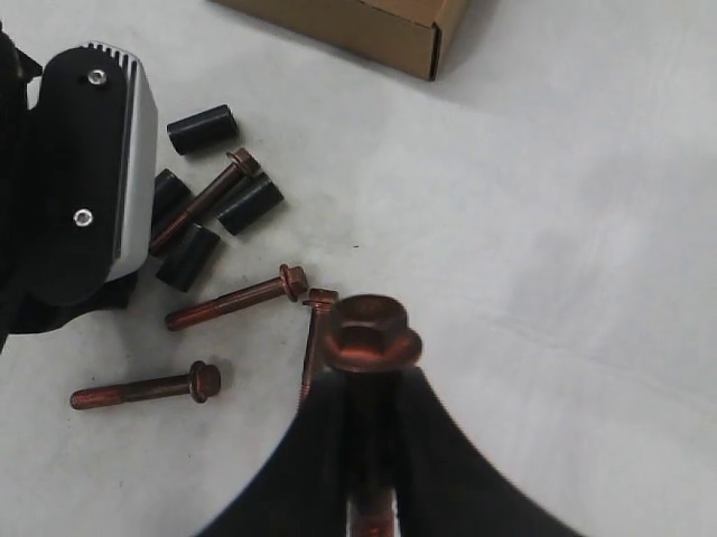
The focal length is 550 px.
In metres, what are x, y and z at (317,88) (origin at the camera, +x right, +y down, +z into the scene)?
(-0.026, -0.086, 0.303)

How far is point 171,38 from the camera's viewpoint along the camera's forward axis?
0.312 meters

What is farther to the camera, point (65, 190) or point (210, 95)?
point (210, 95)

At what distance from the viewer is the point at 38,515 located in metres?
0.265

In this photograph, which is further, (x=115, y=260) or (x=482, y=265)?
(x=482, y=265)

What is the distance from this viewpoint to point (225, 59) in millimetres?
308

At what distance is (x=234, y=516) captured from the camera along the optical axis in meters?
0.070

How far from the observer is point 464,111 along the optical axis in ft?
0.975

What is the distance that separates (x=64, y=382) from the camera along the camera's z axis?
10.90 inches

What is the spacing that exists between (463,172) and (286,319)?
0.121 meters

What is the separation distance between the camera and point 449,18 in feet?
0.902

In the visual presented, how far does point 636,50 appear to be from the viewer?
11.80 inches

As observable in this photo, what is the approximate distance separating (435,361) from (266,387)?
0.279ft

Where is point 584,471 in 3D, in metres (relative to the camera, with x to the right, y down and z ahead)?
(0.103, 0.107, 0.257)

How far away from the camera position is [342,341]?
0.098m

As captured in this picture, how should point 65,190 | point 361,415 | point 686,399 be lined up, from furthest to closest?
point 686,399, point 65,190, point 361,415

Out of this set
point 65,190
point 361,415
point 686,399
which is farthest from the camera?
point 686,399

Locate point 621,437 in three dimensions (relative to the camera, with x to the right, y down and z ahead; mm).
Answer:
(121, 92, 259)

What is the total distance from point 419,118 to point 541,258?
9.9cm

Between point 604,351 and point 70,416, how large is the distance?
0.870 feet

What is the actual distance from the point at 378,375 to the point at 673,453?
0.227 m

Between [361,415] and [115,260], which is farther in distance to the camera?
[115,260]

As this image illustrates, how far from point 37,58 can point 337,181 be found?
186 millimetres
